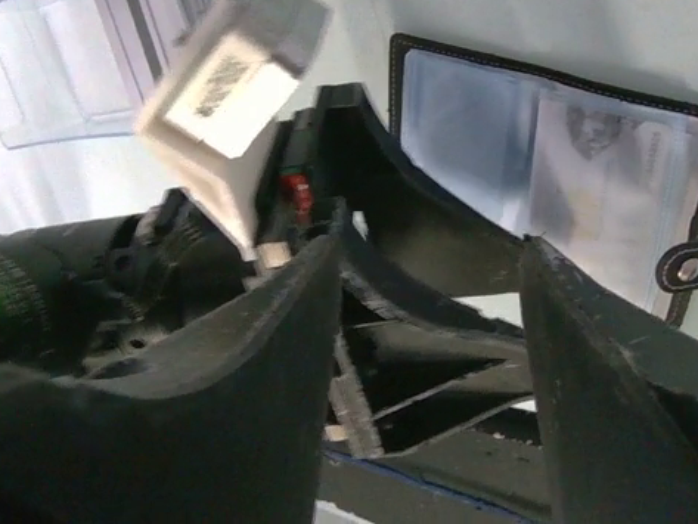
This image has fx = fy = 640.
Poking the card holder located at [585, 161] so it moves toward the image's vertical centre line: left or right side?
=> Right
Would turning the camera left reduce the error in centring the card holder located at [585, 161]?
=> No
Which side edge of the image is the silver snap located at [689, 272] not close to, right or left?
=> Left
